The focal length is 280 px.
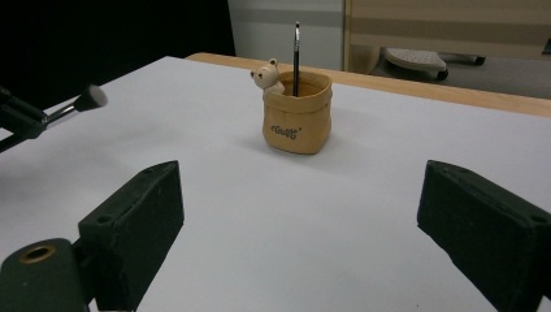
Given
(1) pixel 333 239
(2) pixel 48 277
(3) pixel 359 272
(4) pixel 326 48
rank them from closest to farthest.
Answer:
(2) pixel 48 277
(3) pixel 359 272
(1) pixel 333 239
(4) pixel 326 48

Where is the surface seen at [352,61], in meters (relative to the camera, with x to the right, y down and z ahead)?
(0.447, -0.539, 1.613)

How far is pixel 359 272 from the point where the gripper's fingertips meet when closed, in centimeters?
14.3

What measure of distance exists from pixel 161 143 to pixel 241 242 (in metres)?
0.212

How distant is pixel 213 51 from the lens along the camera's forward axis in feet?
5.427

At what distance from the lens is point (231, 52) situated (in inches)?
65.05

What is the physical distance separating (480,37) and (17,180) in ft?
5.171

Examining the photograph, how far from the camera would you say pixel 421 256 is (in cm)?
21.9

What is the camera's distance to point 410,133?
0.346 metres

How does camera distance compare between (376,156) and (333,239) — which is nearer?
(333,239)

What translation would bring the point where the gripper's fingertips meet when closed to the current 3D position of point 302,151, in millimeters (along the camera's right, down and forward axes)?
(23, -12, 216)

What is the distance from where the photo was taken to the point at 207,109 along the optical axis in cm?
45.6

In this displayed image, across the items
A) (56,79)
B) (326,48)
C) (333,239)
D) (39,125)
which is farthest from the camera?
(326,48)

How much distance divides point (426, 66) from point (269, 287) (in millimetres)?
1897

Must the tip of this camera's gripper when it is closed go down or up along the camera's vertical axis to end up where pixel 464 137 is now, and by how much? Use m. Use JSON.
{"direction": "up", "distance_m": 0.029}

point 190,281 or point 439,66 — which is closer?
point 190,281

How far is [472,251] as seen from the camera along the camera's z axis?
0.076m

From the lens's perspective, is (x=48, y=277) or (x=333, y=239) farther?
(x=333, y=239)

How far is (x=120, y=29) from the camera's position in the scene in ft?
4.304

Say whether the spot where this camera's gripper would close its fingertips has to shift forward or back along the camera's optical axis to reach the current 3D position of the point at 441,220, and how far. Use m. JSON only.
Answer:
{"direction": "back", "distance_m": 0.026}

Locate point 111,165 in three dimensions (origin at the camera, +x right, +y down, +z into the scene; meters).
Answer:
(-0.210, 0.013, 0.362)

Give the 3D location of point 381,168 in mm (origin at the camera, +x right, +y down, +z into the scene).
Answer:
(115, 13, 303)

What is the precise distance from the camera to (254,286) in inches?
8.48

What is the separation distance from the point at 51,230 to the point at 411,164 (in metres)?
0.379

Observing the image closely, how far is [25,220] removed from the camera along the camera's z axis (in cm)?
30.0

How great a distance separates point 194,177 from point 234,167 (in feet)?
0.156

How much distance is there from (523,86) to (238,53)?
5.519 ft
